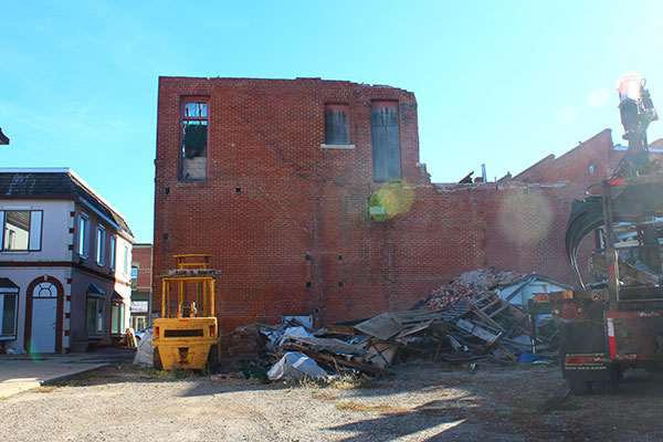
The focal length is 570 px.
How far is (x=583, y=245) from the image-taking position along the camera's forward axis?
1959cm

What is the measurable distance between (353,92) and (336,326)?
28.3 ft

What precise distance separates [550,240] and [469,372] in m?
9.02

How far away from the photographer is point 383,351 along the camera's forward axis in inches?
527

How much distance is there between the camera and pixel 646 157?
345 inches

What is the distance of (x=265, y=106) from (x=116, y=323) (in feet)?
55.8

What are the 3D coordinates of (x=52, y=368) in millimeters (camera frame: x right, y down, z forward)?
(-6750, 3569, 13727)

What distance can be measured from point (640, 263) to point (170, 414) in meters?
6.94

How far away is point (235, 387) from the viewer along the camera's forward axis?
10391mm

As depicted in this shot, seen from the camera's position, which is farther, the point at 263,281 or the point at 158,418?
the point at 263,281

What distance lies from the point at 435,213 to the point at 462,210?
0.95 meters

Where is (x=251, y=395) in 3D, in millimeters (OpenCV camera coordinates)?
(-1307, 2840, 9258)

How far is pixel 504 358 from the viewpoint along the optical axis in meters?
13.8

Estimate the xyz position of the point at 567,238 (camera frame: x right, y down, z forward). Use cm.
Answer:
(377, 27, 906)

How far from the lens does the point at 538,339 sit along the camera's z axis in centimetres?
1417

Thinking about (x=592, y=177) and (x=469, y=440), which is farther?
(x=592, y=177)

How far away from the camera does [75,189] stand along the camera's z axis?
22703 mm

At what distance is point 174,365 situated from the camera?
1262 centimetres

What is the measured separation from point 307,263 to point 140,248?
3460cm

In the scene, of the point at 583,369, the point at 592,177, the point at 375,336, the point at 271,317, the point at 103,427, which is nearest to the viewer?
the point at 103,427

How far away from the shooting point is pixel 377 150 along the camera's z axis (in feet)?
64.8

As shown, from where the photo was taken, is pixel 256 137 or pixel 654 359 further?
pixel 256 137

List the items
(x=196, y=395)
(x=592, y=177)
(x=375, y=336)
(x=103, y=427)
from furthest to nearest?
(x=592, y=177) > (x=375, y=336) > (x=196, y=395) > (x=103, y=427)
